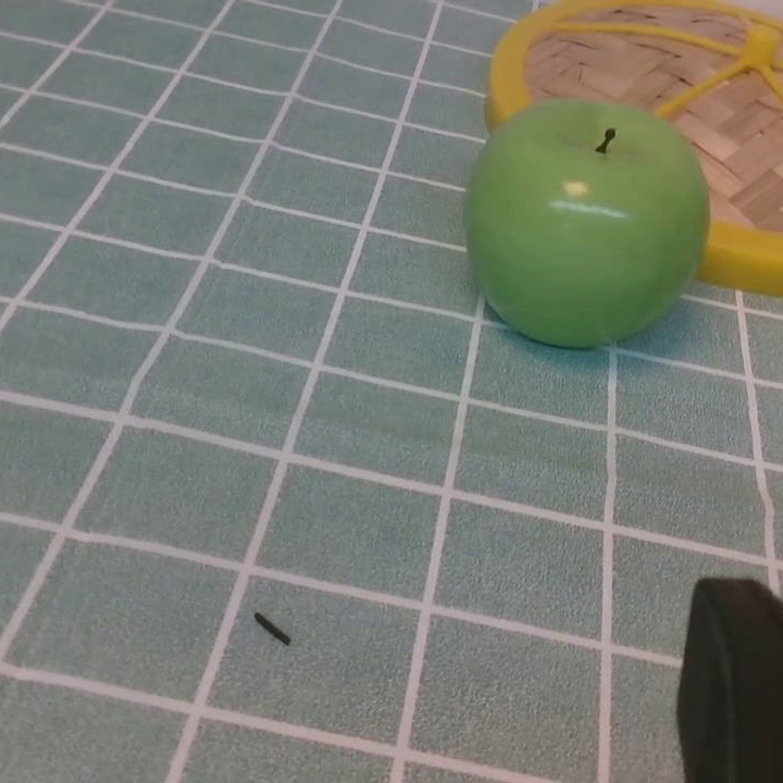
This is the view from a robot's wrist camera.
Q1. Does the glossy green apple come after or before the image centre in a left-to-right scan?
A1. after

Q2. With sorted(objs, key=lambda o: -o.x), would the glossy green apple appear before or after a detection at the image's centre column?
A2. before

